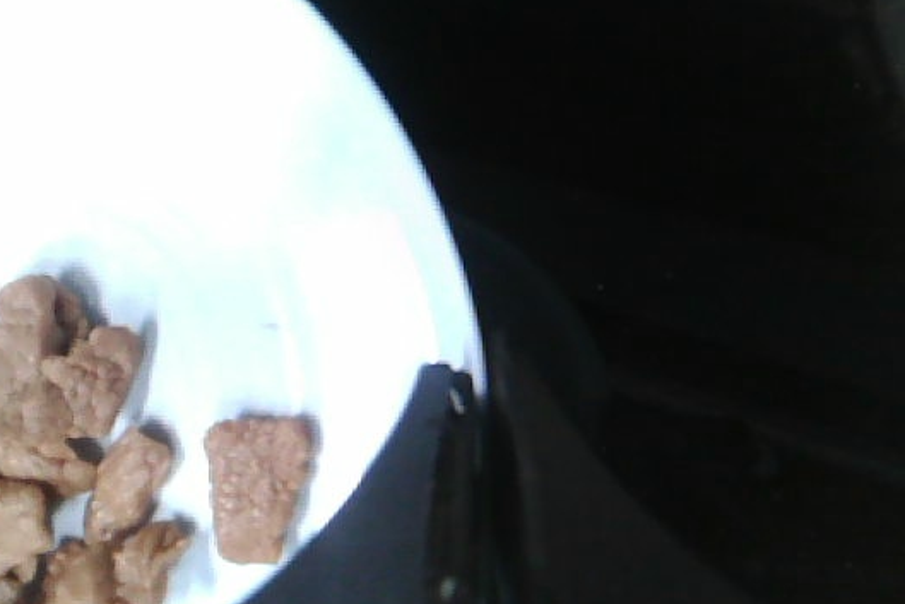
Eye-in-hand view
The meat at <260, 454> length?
Approx. 0.023 m
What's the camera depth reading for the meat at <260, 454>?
Approx. 0.145 m
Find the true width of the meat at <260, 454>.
Approx. 0.016 m
